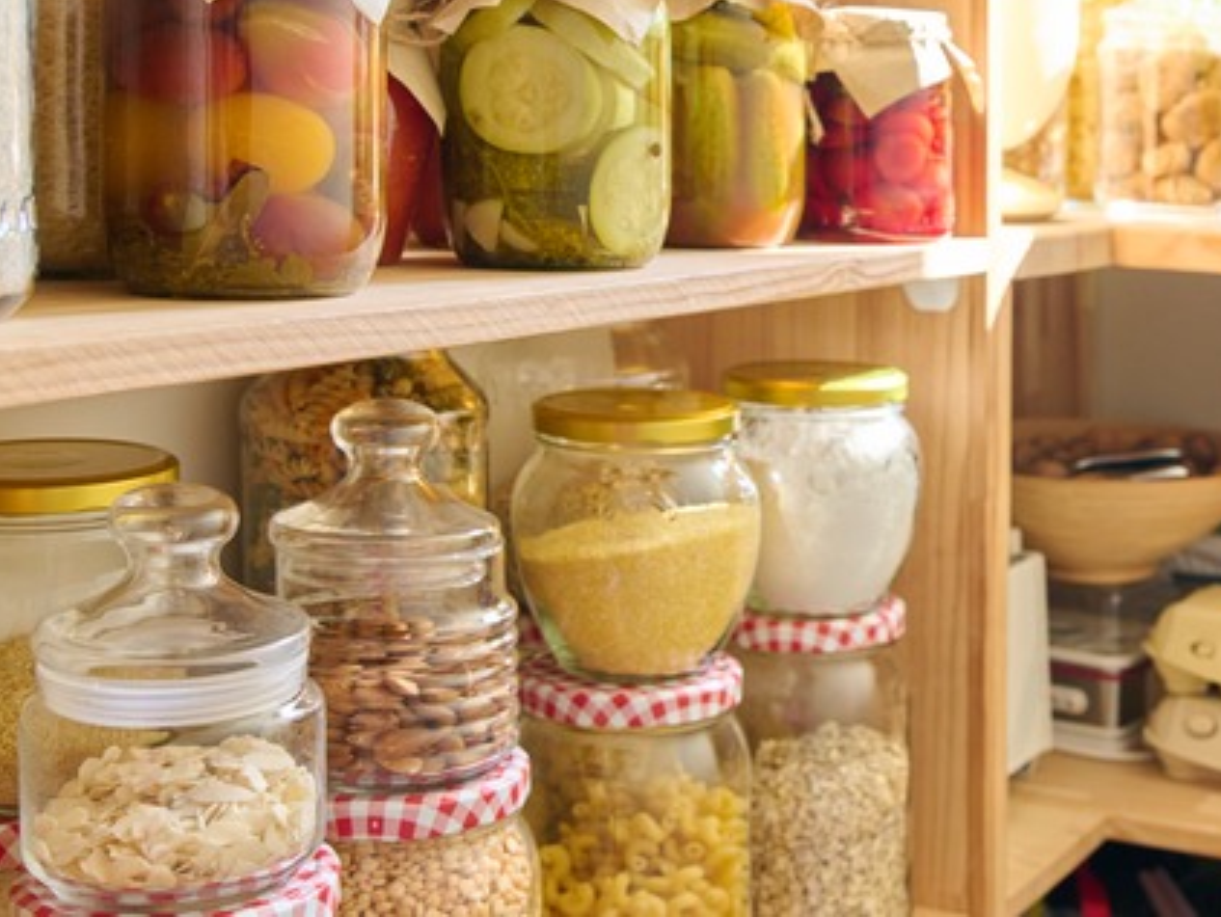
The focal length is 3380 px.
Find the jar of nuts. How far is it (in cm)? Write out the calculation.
Pixel: (400, 611)
Endpoints: (366, 403), (432, 788)
Size in the image = sqrt((432 - 366)^2 + (788 - 403)^2) = 391 px
Real size: about 18.1 cm
Distance from the camera = focal length * real size / size in the image = 3380 * 18.1 / 391 = 156.5 cm
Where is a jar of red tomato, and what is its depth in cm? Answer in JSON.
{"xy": [244, 79], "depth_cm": 142.1}
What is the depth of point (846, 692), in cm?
189.0
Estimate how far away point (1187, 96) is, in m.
2.367
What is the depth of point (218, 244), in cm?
141.7
